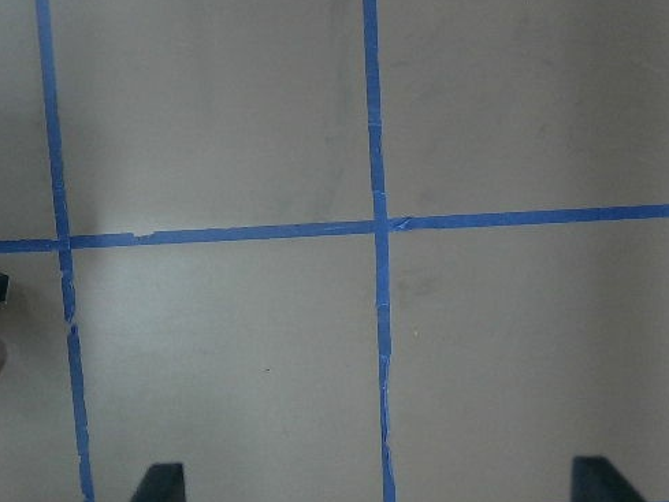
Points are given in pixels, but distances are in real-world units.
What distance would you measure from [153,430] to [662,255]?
1.369 feet

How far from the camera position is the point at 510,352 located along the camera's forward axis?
0.49 meters

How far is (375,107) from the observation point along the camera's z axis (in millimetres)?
474

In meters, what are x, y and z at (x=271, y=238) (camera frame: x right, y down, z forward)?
(-0.048, -0.009, 0.486)

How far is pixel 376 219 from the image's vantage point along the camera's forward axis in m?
0.48

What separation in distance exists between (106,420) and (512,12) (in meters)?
0.44

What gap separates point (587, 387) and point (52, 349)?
0.42 m

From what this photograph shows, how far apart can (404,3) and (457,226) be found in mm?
169

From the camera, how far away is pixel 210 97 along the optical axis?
0.47 meters

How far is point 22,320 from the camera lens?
1.619 ft

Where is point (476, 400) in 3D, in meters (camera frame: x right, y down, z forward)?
(0.111, 0.117, 0.499)

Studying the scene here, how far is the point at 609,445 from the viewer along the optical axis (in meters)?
0.50

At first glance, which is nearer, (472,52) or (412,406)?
(472,52)

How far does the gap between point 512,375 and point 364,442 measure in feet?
0.42

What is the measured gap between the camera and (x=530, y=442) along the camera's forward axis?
1.650 feet

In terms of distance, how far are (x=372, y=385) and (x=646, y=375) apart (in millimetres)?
212

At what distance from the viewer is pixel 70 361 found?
49.7cm

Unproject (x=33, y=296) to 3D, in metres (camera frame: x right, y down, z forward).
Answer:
(-0.234, 0.035, 0.491)

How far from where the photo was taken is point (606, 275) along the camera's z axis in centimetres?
48.8
